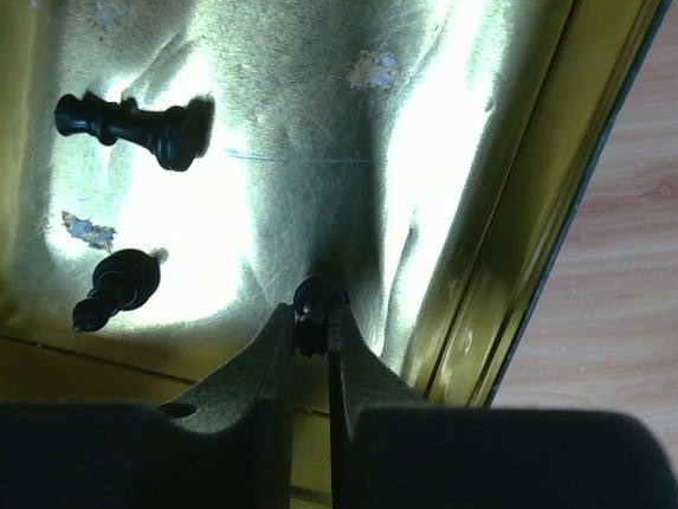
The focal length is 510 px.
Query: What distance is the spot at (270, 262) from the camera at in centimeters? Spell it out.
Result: Seventeen centimetres
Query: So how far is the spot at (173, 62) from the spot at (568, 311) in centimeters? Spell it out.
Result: Fifteen centimetres
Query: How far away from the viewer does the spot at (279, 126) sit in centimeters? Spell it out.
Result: Fifteen centimetres
